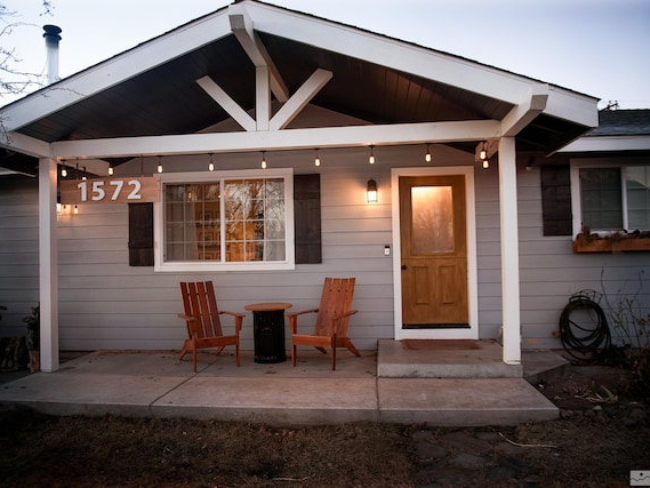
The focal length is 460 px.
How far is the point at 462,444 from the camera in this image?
298cm

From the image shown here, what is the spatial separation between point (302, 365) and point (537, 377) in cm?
221

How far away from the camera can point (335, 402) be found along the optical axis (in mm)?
3387

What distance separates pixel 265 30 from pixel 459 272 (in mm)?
3236

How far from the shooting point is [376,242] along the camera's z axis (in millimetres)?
5224

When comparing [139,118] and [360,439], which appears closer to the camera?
[360,439]

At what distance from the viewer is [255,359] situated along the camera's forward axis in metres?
4.73

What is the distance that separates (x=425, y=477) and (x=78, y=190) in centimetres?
385

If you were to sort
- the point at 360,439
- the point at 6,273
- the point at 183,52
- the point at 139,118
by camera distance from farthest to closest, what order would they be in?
1. the point at 6,273
2. the point at 139,118
3. the point at 183,52
4. the point at 360,439

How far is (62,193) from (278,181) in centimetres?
223

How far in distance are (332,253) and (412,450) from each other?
270 cm

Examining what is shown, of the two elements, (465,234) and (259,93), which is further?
(465,234)

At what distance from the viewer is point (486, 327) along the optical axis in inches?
200

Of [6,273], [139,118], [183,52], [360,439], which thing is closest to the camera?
[360,439]

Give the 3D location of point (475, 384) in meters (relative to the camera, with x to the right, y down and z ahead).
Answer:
(1.25, 1.17, 3.79)

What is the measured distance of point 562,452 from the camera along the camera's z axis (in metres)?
2.82

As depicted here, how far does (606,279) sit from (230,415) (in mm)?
4233

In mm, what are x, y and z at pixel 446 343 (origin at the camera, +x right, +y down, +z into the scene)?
(1293, 1060, 4874)

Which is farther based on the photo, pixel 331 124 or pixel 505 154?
pixel 331 124

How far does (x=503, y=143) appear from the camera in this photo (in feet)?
13.1

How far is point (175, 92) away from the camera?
4.54 m

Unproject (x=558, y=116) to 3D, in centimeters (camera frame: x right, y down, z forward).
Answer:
(185, -102, 363)

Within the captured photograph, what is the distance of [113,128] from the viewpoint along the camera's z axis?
4.86 meters
